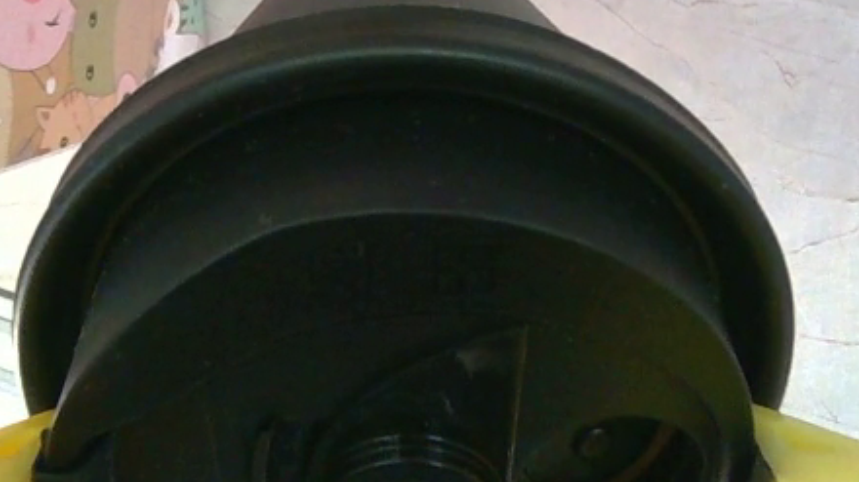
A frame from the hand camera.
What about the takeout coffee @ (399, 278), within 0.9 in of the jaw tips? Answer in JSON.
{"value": false}

